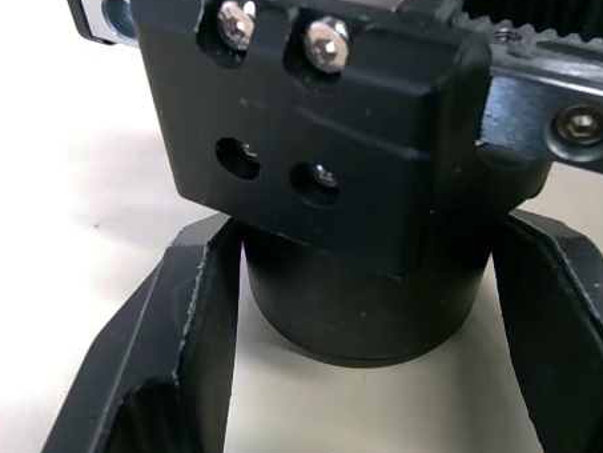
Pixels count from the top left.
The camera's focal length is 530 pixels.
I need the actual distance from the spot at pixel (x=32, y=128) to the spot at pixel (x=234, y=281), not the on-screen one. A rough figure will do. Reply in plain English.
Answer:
The distance of the spot at pixel (x=32, y=128) from the spot at pixel (x=234, y=281) is about 4 inches.
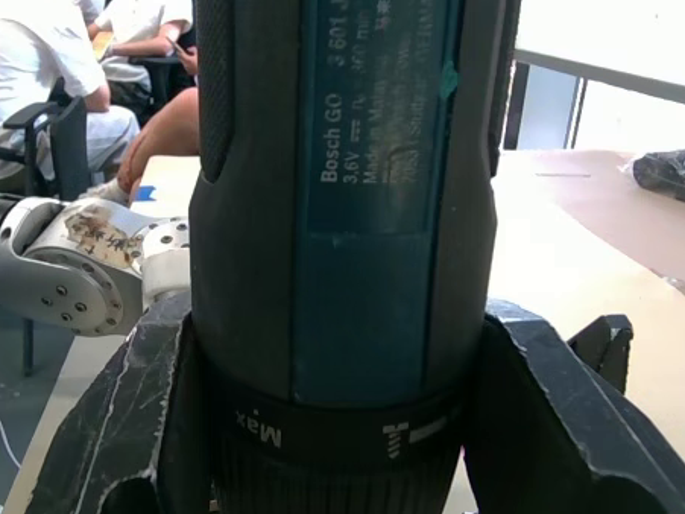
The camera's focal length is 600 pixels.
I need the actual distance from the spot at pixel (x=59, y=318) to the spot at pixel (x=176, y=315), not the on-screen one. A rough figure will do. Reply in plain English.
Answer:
The distance of the spot at pixel (x=59, y=318) from the spot at pixel (x=176, y=315) is about 9 inches.
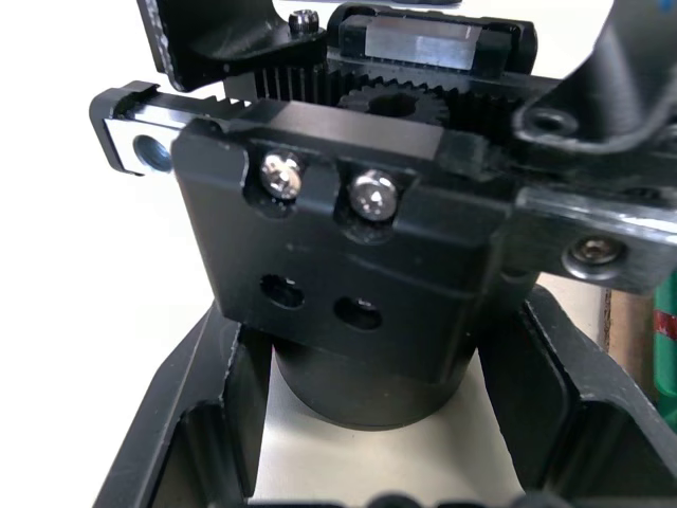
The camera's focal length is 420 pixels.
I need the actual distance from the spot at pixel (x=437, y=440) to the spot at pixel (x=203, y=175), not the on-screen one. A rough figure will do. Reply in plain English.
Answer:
The distance of the spot at pixel (x=437, y=440) from the spot at pixel (x=203, y=175) is about 3 inches.
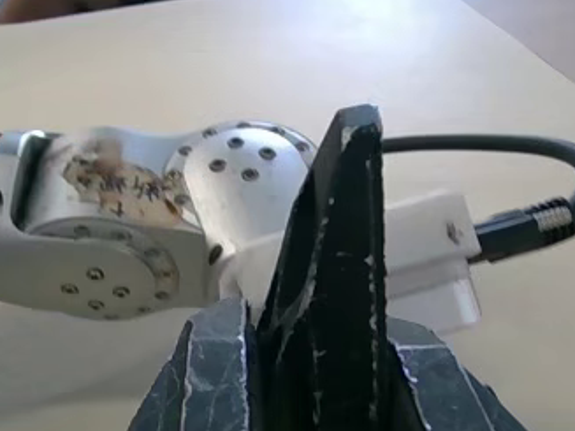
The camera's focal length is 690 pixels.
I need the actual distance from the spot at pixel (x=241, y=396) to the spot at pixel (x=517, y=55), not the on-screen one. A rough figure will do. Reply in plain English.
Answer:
The distance of the spot at pixel (x=241, y=396) from the spot at pixel (x=517, y=55) is about 18 inches.
